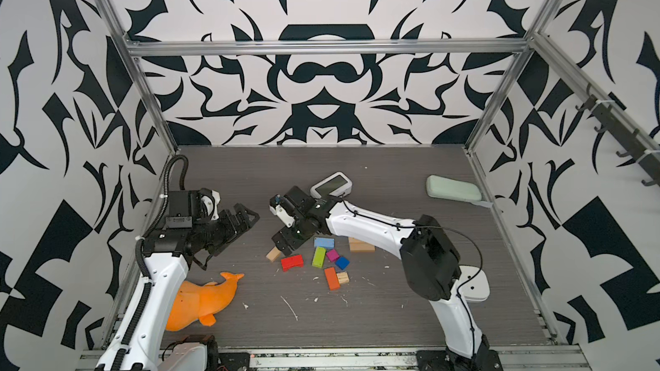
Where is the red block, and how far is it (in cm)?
(291, 262), 90.4 cm
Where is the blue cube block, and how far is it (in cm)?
(342, 262), 93.0 cm
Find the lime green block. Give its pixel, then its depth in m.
(319, 256), 0.932 m
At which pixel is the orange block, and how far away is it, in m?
(333, 283), 0.882 m
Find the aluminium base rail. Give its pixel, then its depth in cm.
(361, 369), 76.6 cm
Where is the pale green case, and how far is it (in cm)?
(437, 186), 108.7 cm
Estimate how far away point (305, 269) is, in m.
0.922
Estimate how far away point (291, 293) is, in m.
0.880
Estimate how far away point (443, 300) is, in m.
0.555
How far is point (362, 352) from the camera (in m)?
0.785
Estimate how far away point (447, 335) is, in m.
0.644
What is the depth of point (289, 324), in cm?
82.7
